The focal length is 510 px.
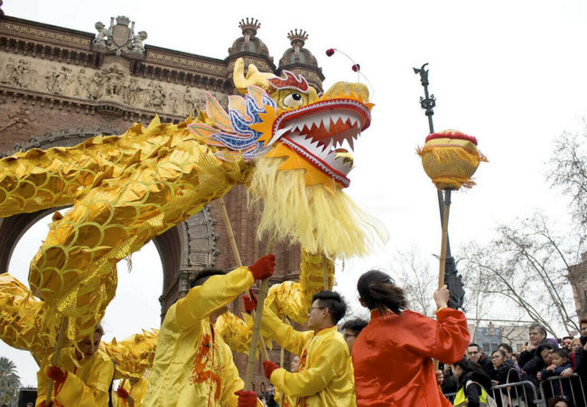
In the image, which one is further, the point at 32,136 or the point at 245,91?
the point at 32,136

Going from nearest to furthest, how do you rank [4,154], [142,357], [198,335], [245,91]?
1. [198,335]
2. [245,91]
3. [142,357]
4. [4,154]

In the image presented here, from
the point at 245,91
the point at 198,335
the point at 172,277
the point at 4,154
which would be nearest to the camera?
the point at 198,335

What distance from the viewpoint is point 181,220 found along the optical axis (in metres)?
4.23

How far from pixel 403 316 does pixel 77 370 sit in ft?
10.1

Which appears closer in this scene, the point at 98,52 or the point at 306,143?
the point at 306,143

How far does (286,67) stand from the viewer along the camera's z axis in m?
19.0

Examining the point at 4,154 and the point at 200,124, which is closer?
the point at 200,124

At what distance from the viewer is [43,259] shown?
3617 millimetres

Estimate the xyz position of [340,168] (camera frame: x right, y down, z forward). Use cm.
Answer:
(36, -27, 390)

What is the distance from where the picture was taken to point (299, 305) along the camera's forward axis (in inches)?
265

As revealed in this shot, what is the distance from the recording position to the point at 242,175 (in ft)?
13.6

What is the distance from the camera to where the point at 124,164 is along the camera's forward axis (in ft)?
14.7

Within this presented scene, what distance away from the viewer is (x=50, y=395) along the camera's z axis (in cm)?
423

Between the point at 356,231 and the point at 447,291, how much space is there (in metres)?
0.80

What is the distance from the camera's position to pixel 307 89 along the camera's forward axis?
4.26m

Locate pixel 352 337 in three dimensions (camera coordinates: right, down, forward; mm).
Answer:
(498, 1129, 4312)

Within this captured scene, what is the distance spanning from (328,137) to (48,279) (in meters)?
2.29

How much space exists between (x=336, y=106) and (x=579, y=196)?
14998 millimetres

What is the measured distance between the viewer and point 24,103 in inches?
644

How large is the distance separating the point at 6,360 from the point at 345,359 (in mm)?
63407

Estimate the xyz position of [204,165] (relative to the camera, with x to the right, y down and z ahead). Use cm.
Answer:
(-70, -30, 404)

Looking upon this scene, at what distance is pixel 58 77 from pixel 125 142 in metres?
14.2
